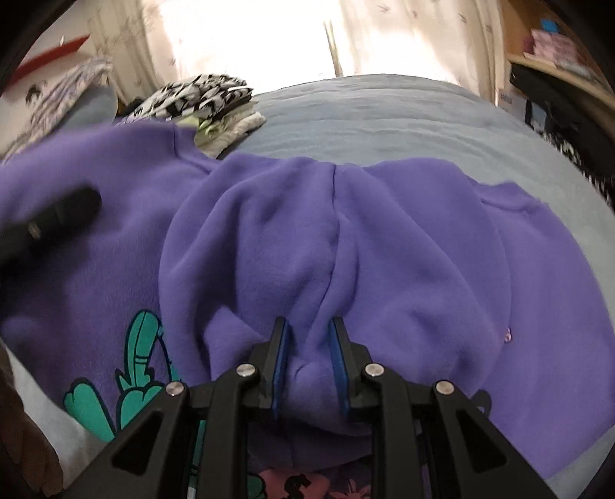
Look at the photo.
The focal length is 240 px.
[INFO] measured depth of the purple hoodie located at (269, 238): 0.127 m.
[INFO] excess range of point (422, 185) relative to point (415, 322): 0.053 m.
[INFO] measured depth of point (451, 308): 0.097 m.
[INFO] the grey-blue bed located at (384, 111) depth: 0.434 m.
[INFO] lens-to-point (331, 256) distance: 0.125 m.
